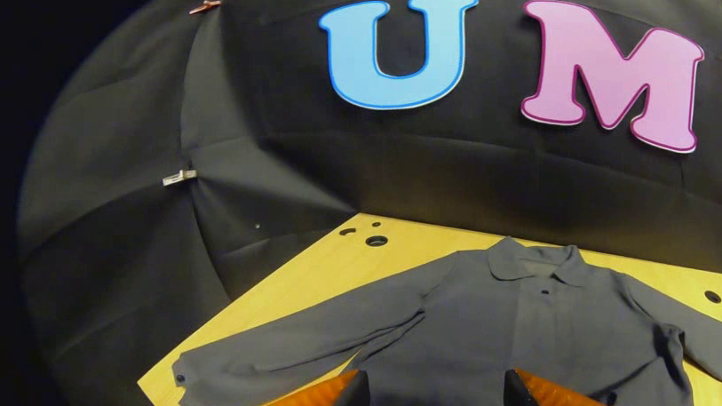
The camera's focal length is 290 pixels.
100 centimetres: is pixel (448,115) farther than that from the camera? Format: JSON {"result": false}
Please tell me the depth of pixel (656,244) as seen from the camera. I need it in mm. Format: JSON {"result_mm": 356}
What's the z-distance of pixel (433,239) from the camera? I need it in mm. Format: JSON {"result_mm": 629}
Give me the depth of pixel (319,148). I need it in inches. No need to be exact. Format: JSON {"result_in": 28}
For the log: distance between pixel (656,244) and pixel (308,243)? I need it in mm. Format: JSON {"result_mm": 950}
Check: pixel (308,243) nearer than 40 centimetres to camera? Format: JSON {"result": false}
